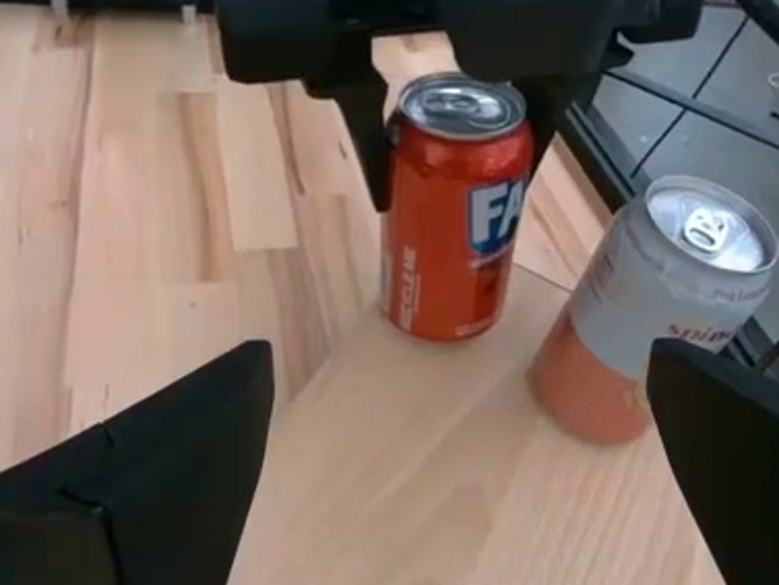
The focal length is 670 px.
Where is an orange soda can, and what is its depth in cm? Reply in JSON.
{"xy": [453, 226], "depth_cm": 29.4}
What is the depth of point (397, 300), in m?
0.342
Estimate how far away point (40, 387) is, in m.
0.337
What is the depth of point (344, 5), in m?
0.260
